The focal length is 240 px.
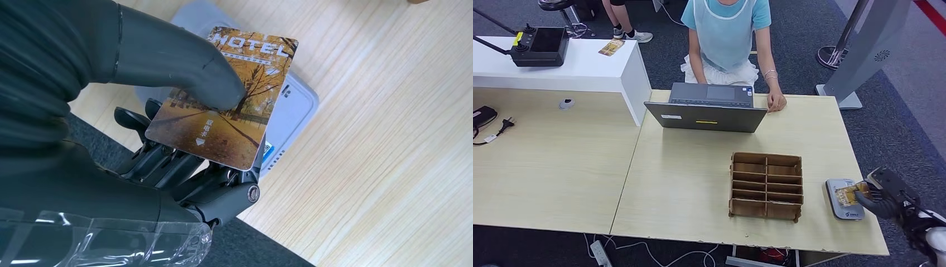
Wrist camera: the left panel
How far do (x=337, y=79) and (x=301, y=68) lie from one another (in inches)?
1.40

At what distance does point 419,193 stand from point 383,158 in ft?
0.21

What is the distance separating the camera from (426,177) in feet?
0.82

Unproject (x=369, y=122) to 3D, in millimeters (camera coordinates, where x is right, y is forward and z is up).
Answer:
(127, 228, 13)

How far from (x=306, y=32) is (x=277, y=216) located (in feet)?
0.57

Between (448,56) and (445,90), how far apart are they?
1.25 inches

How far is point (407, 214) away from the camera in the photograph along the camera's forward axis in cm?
26.0

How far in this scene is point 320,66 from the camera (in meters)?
0.21

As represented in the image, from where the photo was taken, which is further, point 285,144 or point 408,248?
point 408,248

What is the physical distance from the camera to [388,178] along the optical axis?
24.6 centimetres

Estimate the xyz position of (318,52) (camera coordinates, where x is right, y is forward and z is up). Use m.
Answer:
(0.072, 0.207, 0.073)

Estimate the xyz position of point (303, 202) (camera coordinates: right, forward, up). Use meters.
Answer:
(0.068, 0.241, -0.066)

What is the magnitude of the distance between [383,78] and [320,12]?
8.4 cm

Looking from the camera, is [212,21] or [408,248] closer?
[212,21]

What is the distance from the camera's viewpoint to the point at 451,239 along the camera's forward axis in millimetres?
276

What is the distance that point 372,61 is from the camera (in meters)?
0.21

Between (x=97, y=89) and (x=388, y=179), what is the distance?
0.28 metres

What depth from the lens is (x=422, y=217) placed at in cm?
26.3

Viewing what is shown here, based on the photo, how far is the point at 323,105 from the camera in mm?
219

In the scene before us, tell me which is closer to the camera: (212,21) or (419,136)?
(212,21)

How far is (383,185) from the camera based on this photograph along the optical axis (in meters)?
0.25
